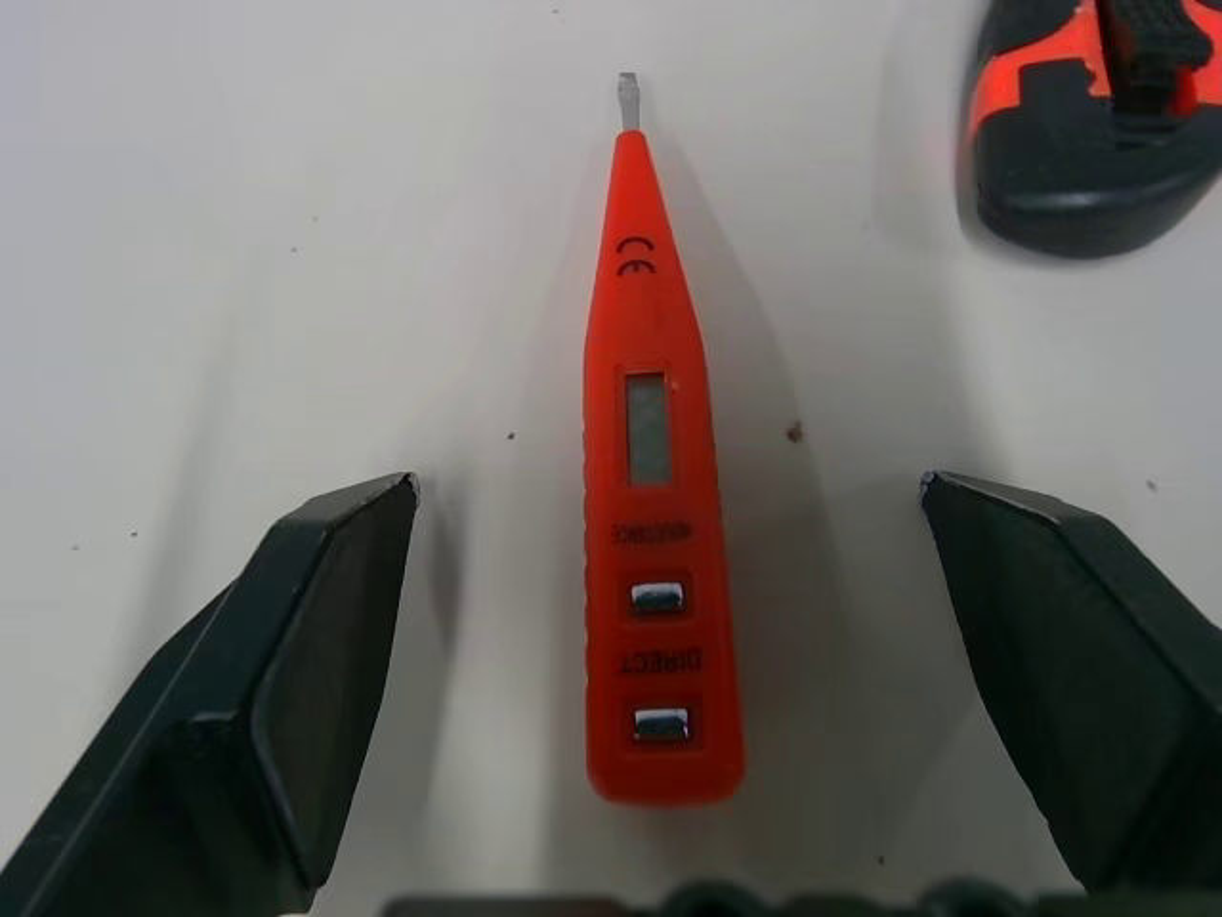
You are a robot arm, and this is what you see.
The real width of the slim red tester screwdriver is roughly 1.5 centimetres.
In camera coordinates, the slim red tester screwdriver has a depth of 8.6 centimetres.
